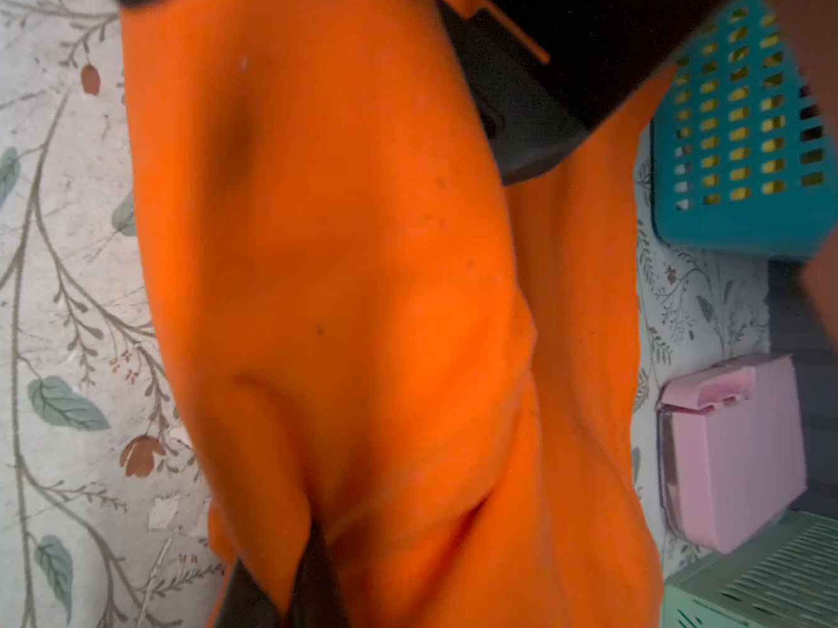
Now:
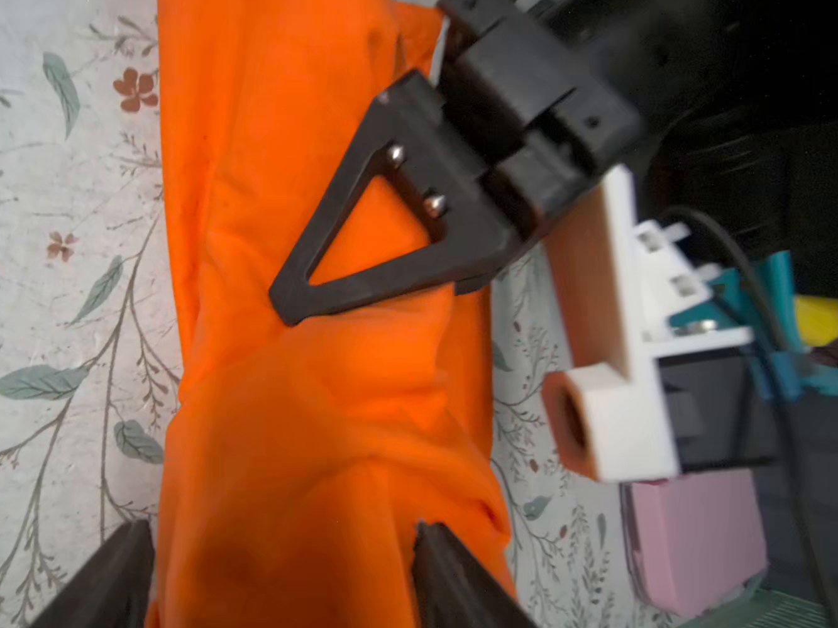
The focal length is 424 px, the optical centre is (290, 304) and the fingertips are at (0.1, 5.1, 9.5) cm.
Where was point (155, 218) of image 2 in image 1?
[65, 93]
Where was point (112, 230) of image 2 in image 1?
out of view
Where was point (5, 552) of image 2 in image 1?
out of view
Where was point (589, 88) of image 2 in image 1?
out of view
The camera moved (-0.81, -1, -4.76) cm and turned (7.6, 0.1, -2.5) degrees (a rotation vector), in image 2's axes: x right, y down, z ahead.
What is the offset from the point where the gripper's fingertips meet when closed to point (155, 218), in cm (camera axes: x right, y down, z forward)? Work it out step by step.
Match in image 1: (65, 93)
Lens distortion: small
Corrected for the turn = (65, 93) rotated by (-7.6, -0.1, 2.5) degrees = (84, 150)
Disparity in x = 84 − 155 = -71 px
Pixels from centre = 84 − 290 = -206 px
Depth = (focal length × move right − pixels from centre × move ahead) / disparity = (424 × (-0.81) − (-206) × (-4.76)) / (-71) = (-343.44 − 980.56) / (-71) = -1324 / (-71) = 18.6 cm
Right of the camera ≈ -5.9 cm
Down from the camera ≈ -3.5 cm
Offset = (right, down, depth) − fingertips = (-5.9, -3.5, 18.6) − (0.1, 5.1, 9.5) = (-6.0, -8.6, 9.1) cm
Between the fingers? no
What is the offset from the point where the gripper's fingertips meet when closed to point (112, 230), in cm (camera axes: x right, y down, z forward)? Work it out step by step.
Match in image 1: out of view, so can't triangulate
Depth ≈ 17.1 cm
Right of the camera ≈ -7.1 cm
Down from the camera ≈ -2.8 cm
Offset = (right, down, depth) − fingertips = (-7.1, -2.8, 17.1) − (0.1, 5.1, 9.5) = (-7.2, -7.9, 7.6) cm
Between the fingers? no
